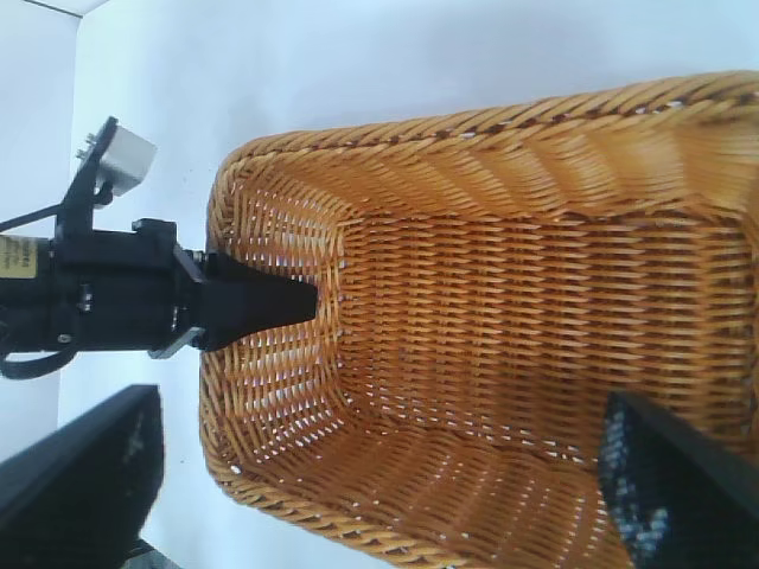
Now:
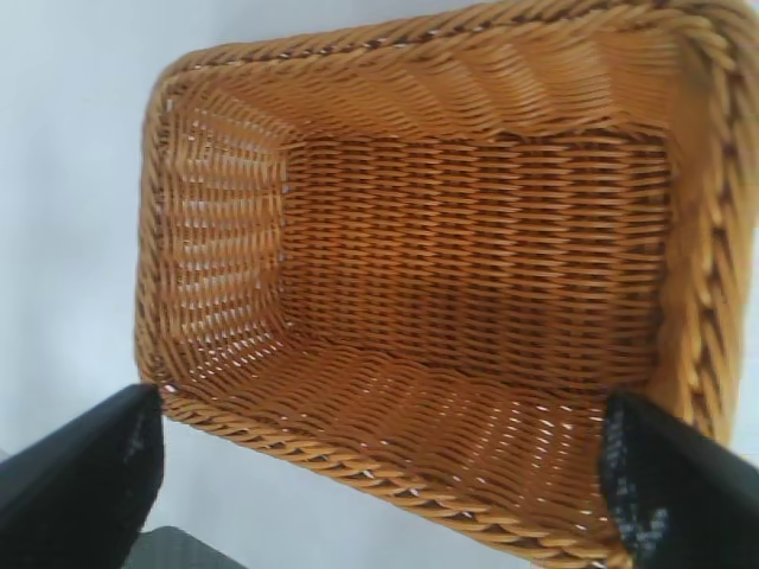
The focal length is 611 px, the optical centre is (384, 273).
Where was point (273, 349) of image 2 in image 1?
[334, 427]
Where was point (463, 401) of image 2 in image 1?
[543, 489]
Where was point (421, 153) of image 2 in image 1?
[482, 231]
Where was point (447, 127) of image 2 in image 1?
[510, 207]
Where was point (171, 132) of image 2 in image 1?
[235, 213]
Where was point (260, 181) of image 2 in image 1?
[318, 257]
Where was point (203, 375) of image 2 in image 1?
[267, 455]
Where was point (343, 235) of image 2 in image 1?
[404, 311]
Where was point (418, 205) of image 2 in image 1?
[481, 282]
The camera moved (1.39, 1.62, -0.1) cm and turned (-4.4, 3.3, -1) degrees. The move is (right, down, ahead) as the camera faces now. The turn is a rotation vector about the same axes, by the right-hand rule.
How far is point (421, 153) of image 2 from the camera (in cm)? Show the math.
Same point in image 1: (482, 231)
Lens distortion: small
Without the rotation = (482, 231) rotated by (4.4, -3.3, 1) degrees = (448, 185)
Shift in y = 185 - 153 = 32 px
Pixels from centre = 185 - 273 = -88 px
Depth = (focal length * move down - pixels from centre * move ahead) / shift = (611 * 1.62 - (-88) * (-0.1)) / 32 = (989.82 - 8.8) / 32 = 981.02 / 32 = 30.7 cm
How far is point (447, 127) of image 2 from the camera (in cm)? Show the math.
Same point in image 1: (510, 207)
Lens distortion: small
Without the rotation = (510, 207) rotated by (4.4, -3.3, 1) degrees = (476, 162)
Shift in y = 162 - 127 = 35 px
Pixels from centre = 162 - 273 = -111 px
Depth = (focal length * move down - pixels from centre * move ahead) / shift = (611 * 1.62 - (-111) * (-0.1)) / 35 = (989.82 - 11.1) / 35 = 978.72 / 35 = 28.0 cm
